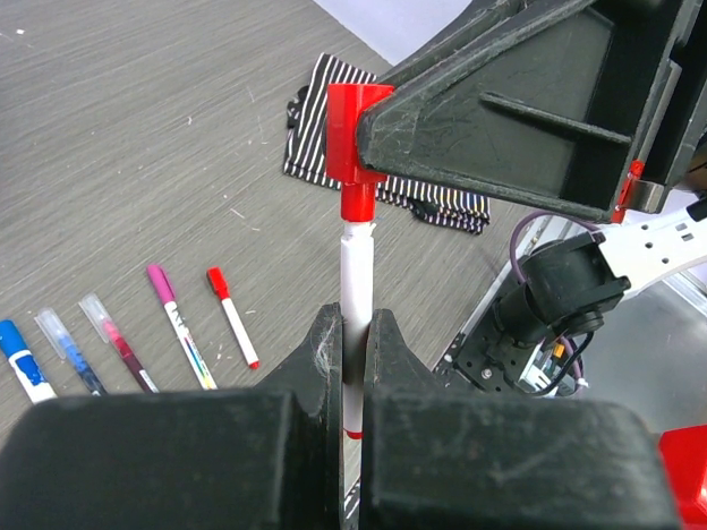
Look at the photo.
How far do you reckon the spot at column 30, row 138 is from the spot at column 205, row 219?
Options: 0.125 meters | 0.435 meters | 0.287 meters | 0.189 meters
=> 0.189 meters
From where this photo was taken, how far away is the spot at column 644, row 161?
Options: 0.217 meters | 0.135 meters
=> 0.135 meters
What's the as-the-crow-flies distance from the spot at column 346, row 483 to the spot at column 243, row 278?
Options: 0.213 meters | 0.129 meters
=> 0.213 meters
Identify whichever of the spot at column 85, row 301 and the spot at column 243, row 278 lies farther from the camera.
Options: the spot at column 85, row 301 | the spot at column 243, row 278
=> the spot at column 243, row 278
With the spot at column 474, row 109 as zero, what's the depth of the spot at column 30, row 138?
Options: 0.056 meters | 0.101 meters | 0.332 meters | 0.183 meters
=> 0.332 meters
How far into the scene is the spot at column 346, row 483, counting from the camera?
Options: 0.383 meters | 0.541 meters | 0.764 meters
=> 0.383 meters
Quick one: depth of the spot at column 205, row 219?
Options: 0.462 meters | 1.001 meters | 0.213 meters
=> 0.462 meters
